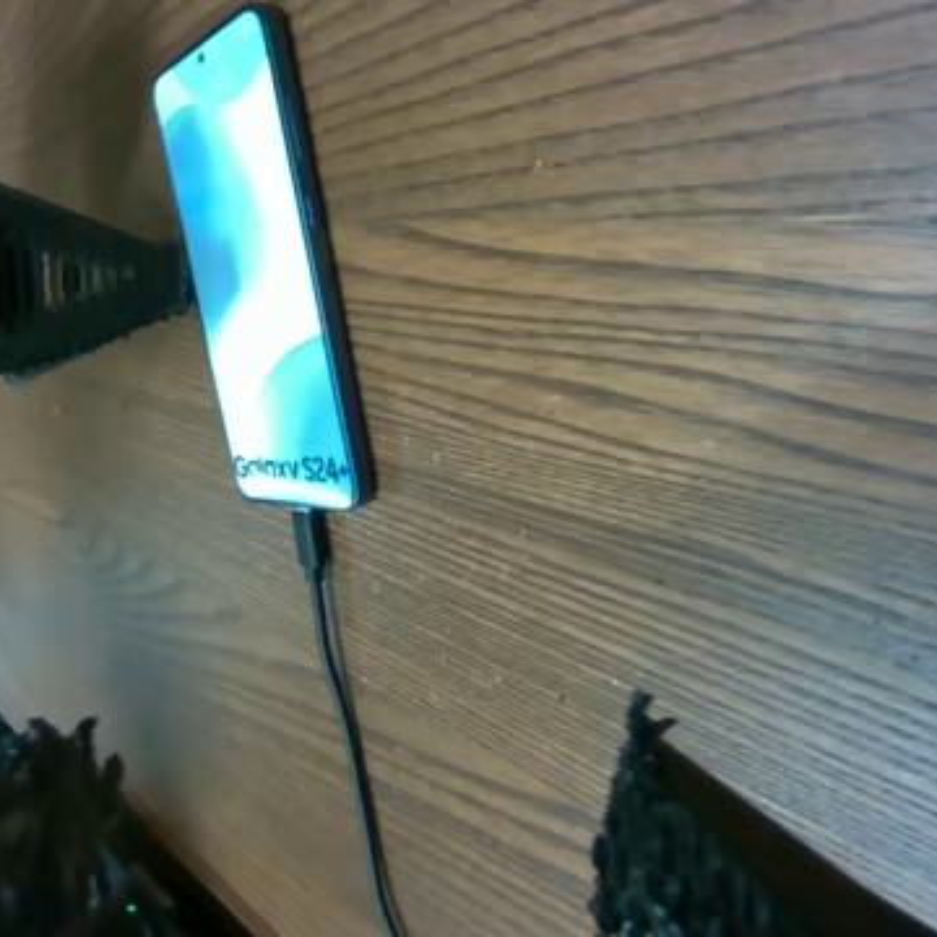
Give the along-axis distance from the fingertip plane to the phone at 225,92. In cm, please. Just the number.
22.4
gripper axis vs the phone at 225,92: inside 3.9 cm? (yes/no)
No.
